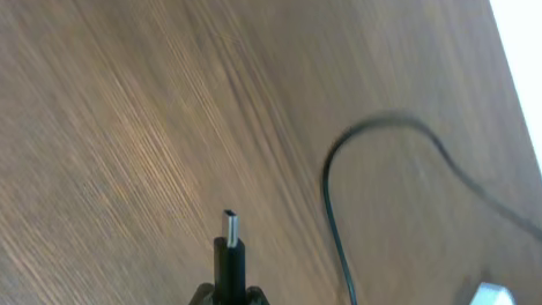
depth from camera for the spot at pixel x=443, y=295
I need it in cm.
approx. 42.3cm
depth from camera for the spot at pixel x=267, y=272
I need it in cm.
approx. 28.8cm
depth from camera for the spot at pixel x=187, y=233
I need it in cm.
approx. 25.2cm
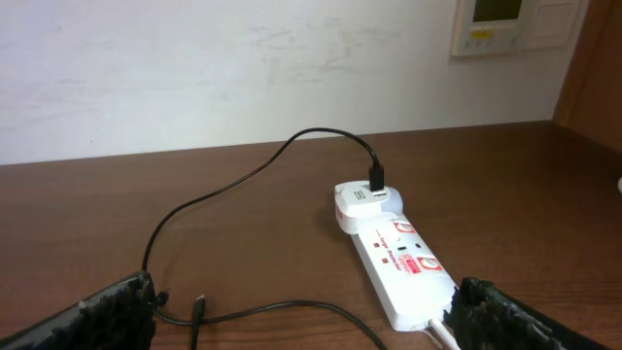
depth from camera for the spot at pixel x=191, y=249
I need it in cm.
approx. 36.8cm
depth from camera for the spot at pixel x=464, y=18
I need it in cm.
approx. 53.9cm
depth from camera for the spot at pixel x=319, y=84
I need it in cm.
approx. 58.1cm
